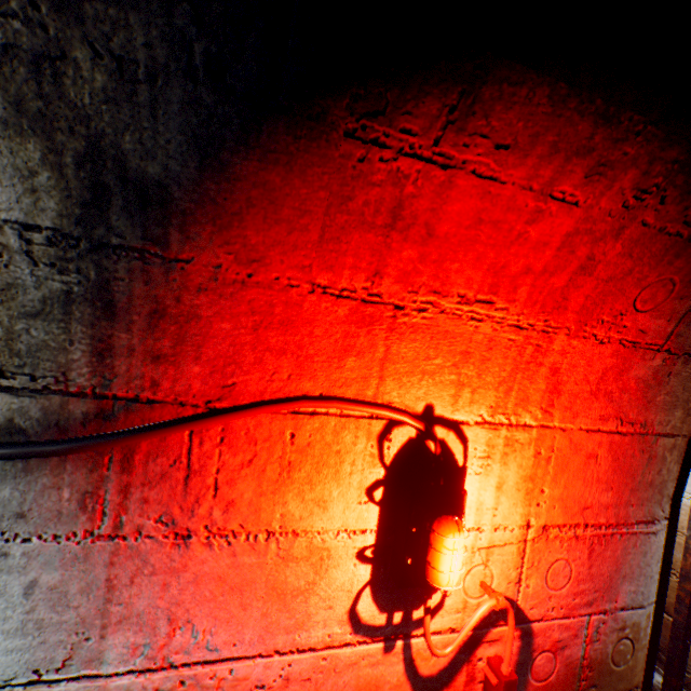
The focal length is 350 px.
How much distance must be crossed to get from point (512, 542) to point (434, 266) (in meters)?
0.94

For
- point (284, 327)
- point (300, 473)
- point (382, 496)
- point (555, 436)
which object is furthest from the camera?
point (555, 436)

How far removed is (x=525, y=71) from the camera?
0.57m

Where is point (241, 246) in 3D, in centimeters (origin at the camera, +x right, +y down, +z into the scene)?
(-22, -21, 73)

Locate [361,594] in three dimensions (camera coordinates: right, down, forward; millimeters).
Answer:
(45, 714, 991)

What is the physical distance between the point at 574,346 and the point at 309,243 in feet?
2.81

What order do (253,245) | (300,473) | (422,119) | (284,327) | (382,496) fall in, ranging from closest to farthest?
(422,119), (253,245), (284,327), (300,473), (382,496)

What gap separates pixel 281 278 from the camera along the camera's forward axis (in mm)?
776

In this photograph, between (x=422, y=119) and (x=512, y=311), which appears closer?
(x=422, y=119)

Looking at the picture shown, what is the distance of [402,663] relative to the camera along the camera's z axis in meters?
1.04

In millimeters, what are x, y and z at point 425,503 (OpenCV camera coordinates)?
(218, 429, 937)

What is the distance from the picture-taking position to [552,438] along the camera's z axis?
3.71 feet

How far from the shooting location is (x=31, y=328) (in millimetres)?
704

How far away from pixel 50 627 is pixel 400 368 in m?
1.01

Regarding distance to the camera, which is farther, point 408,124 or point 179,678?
point 179,678

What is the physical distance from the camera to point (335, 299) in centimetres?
82

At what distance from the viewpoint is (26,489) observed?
75 cm

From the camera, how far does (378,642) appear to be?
1016 millimetres

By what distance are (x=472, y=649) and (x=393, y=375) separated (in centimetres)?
96

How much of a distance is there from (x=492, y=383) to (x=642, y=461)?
76 cm

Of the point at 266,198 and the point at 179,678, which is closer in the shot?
the point at 266,198

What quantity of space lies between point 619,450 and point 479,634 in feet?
2.56

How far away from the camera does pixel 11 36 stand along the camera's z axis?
495 mm
